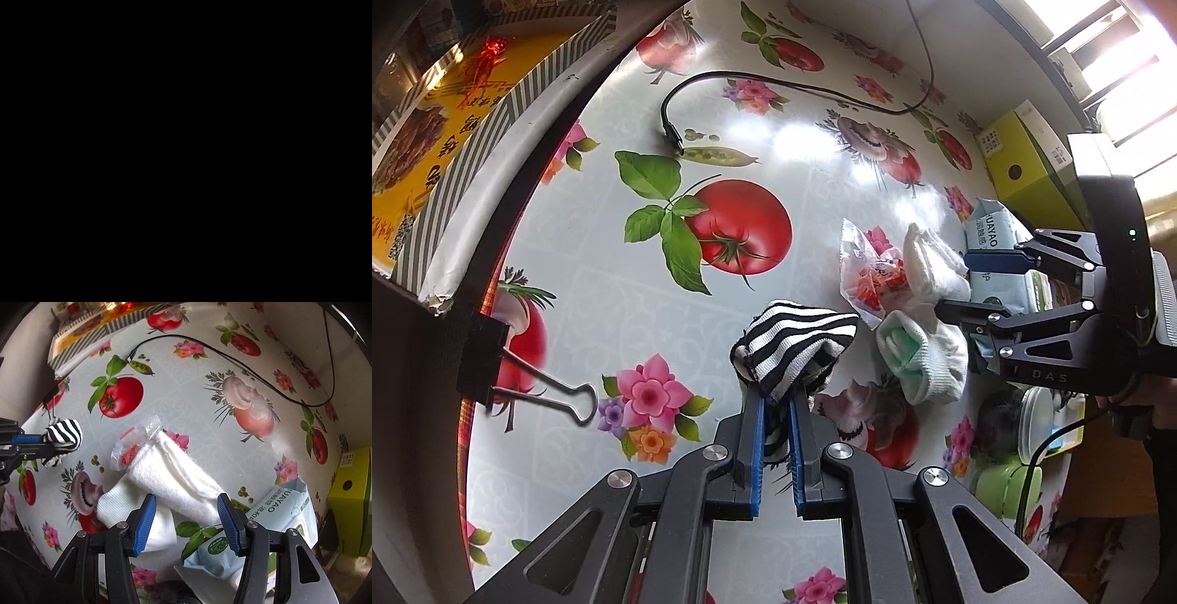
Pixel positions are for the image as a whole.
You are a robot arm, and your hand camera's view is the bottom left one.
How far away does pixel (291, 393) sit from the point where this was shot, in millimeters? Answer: 189 millimeters.
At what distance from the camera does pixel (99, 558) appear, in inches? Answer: 5.4 inches.
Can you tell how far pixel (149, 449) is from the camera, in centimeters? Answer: 11.1 centimeters.
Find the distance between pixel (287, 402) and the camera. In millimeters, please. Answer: 185 millimeters.
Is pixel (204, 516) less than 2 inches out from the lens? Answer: Nope.
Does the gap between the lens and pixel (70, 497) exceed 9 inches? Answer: Nope.
